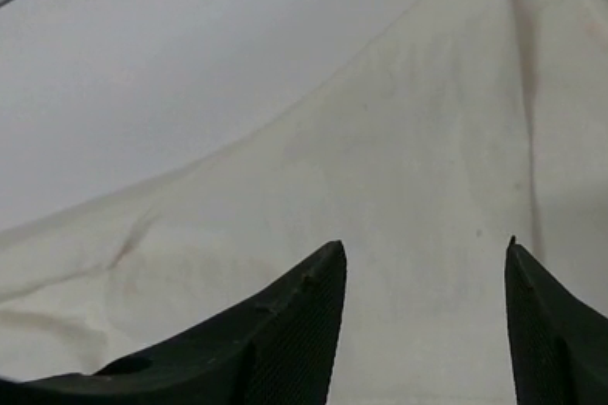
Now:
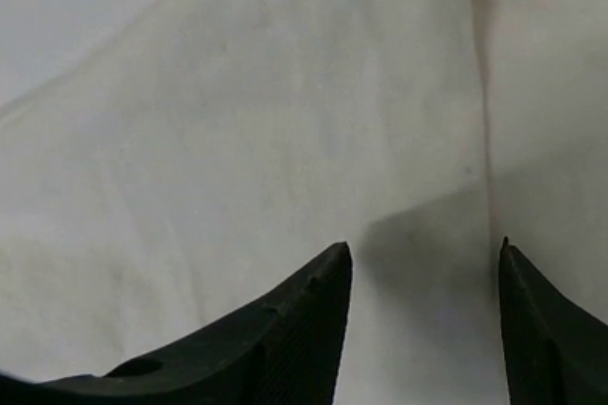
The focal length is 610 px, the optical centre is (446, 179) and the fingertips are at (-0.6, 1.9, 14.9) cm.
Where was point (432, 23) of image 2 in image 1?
[497, 94]
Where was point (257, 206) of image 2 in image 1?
[374, 217]
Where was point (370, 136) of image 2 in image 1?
[454, 167]
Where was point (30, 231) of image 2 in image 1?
[208, 242]
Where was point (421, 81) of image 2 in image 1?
[489, 129]
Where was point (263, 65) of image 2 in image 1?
[389, 121]
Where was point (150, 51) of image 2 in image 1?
[315, 114]
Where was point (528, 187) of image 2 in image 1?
[562, 206]
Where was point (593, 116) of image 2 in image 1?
[602, 154]
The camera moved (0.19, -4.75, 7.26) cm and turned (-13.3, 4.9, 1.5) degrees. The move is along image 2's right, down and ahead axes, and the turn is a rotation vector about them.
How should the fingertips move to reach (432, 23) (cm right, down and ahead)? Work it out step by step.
Same point in image 1: (497, 94)
Lens distortion: small
With the camera's turn undone = (497, 94) rotated by (13.3, -4.9, -1.5) degrees = (442, -58)
Parallax in y = -58 - 23 = -81 px
Pixels from centre = -58 - 179 = -237 px
Depth = (focal length × move down - pixels from centre × move ahead) / parallax = (610 × (-4.75) - (-237) × 7.26) / (-81) = (-2897.5 - (-1720.62)) / (-81) = -1176.88 / (-81) = 14.5 cm
Right of the camera = (x - centre x) × depth / focal length = (432 - 446) × 14.5 / 610 = -0.3 cm
Down from the camera = (y - centre y) × depth / focal length = (23 - 179) × 14.5 / 610 = -3.7 cm
From the fingertips = (right, down, depth) - fingertips = (-0.3, -3.7, 14.5) - (-0.6, 1.9, 14.9) = (0.3, -5.6, -0.4) cm
Between the fingers? no
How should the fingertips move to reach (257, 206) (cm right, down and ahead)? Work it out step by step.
Same point in image 1: (374, 217)
Lens distortion: small
With the camera's turn undone = (374, 217) rotated by (13.3, -4.9, -1.5) degrees = (318, 76)
Parallax in y = 76 - 206 = -130 px
Pixels from centre = 76 - 179 = -103 px
Depth = (focal length × move down - pixels from centre × move ahead) / parallax = (610 × (-4.75) - (-103) × 7.26) / (-130) = (-2897.5 - (-747.78)) / (-130) = -2149.72 / (-130) = 16.5 cm
Right of the camera = (x - centre x) × depth / focal length = (257 - 446) × 16.5 / 610 = -5.1 cm
Down from the camera = (y - centre y) × depth / focal length = (206 - 179) × 16.5 / 610 = 0.7 cm
From the fingertips = (right, down, depth) - fingertips = (-5.1, 0.7, 16.5) - (-0.6, 1.9, 14.9) = (-4.5, -1.2, 1.6) cm
Between the fingers? no
